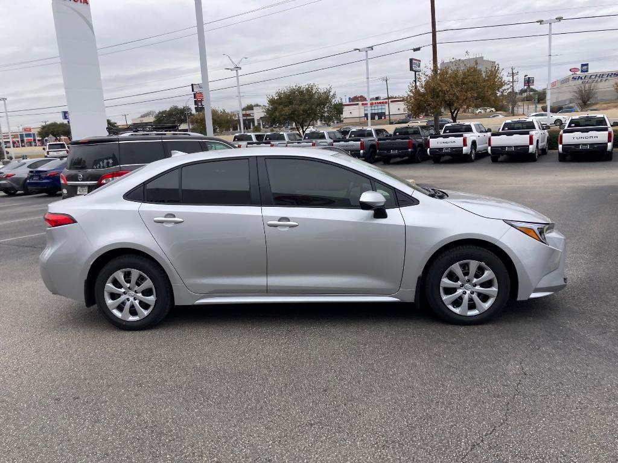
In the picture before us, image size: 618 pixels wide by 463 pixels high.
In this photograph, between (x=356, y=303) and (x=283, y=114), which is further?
(x=283, y=114)

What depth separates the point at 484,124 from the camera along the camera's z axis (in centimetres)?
6538

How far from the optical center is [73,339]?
500cm

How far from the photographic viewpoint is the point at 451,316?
486 centimetres

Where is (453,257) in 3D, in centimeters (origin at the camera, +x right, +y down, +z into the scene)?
(127, 23, 477)

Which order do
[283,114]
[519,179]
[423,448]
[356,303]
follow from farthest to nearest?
[283,114] > [519,179] > [356,303] > [423,448]

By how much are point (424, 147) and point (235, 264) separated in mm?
24903

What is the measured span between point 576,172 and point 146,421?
1917 cm

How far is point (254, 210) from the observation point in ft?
16.0

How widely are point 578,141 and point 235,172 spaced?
20.8 m

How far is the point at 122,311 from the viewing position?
5043 mm

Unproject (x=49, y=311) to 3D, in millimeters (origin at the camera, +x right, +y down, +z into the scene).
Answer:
(-2817, 869, 5879)

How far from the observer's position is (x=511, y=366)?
407 centimetres

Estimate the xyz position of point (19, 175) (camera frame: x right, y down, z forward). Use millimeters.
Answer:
(-12110, -2331, 22594)

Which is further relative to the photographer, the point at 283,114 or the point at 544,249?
the point at 283,114

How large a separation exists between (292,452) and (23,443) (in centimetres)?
165

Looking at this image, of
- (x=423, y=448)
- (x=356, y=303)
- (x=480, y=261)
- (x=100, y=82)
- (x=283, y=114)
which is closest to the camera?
(x=423, y=448)

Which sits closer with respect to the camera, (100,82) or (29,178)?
(29,178)

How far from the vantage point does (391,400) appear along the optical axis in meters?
3.64

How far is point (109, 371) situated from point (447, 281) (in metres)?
2.93

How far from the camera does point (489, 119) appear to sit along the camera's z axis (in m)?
71.6

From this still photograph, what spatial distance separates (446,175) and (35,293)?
16773 mm

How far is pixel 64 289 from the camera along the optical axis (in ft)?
16.6
